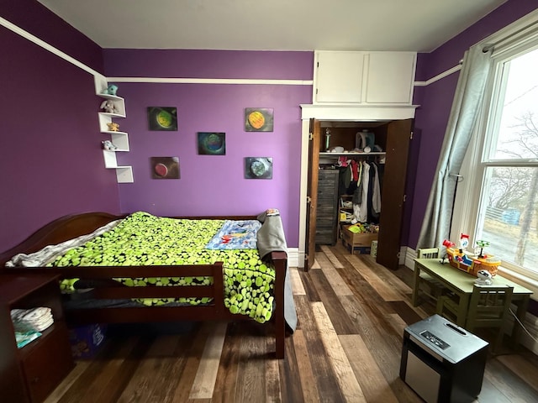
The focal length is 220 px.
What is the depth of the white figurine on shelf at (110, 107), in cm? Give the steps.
Endpoints: (99, 107), (117, 108)
Physical size ≈ 19.5 cm
Size in pixels = √((117 − 99)² + (108 − 107)²) = 18 px
Depth = focal length × physical size / size in pixels = 220 × 19.5 / 18 = 238.3 cm
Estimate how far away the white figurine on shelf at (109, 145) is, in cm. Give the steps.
Endpoints: (102, 146), (117, 147)
Physical size ≈ 16.7 cm
Size in pixels = √((117 − 102)² + (147 − 146)²) = 15 px
Depth = focal length × physical size / size in pixels = 220 × 16.7 / 15 = 244.9 cm
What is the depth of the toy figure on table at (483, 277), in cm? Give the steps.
Endpoints: (476, 279), (493, 279)
Physical size ≈ 12.5 cm
Size in pixels = 493 − 476 = 17 px
Depth = focal length × physical size / size in pixels = 220 × 12.5 / 17 = 161.8 cm
